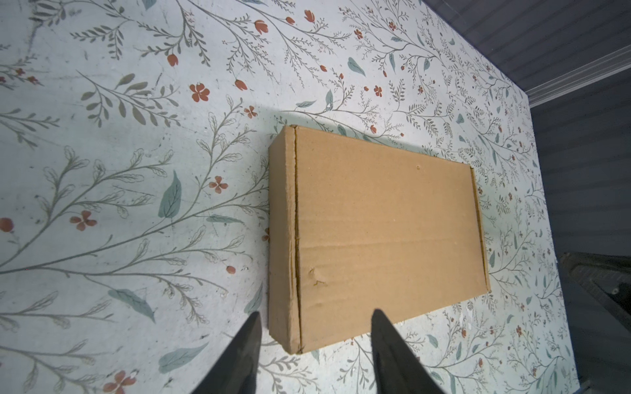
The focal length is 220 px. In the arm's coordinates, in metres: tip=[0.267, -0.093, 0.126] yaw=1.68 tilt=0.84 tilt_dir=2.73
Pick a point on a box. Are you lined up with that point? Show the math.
Box: pixel (382, 235)
Where the gripper would land if it went straight down: (249, 289)
Error right in the picture ~ 0.108 m
Error up in the picture ~ 0.043 m
Picture right, in the arm's axes = (cos(yaw), sin(yaw)) = (cos(1.68), sin(1.68)) = (-0.109, 0.994)
Picture up, in the arm's axes = (-sin(yaw), cos(yaw)) = (-0.994, -0.109)
Move = error right * picture right + error up * picture up = 0.108 * (-0.109, 0.994) + 0.043 * (-0.994, -0.109) = (-0.055, 0.103) m
Goal = tip + move = (0.267, -0.093) + (-0.055, 0.103) = (0.212, 0.010) m
Distance to move = sqrt((-0.055)**2 + 0.103**2) = 0.117 m
Lined up (within 0.02 m)? 0.117 >= 0.02, so no
